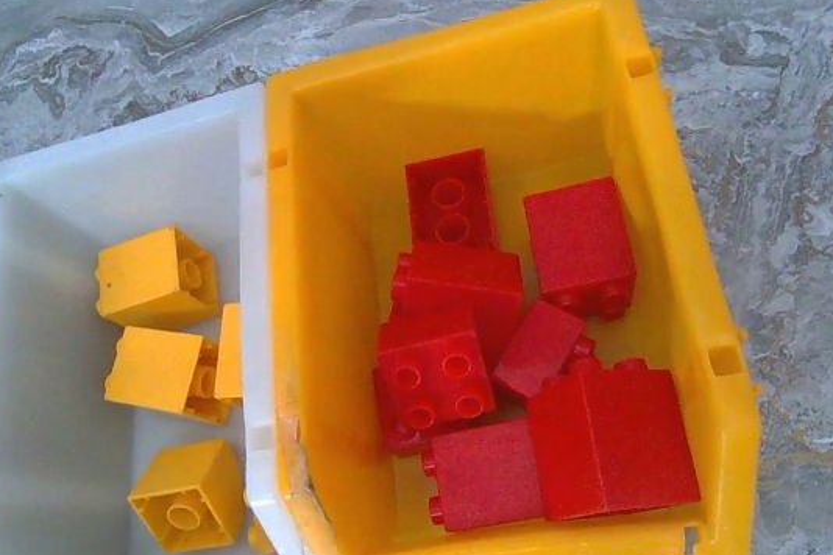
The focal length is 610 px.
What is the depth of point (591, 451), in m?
0.16
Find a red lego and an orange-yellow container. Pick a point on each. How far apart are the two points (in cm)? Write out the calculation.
Red lego: pixel (584, 256), depth ≈ 20.6 cm
Orange-yellow container: pixel (548, 83), depth ≈ 20.5 cm
Difference in the image plane ≈ 6.0 cm
Depth difference = 20.6 − 20.5 = 0.1 cm
Distance = √(difference in the image plane² + depth difference²) = √(6.0² + 0.1²) = 6.0 cm
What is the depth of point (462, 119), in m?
0.22
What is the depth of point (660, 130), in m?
0.17
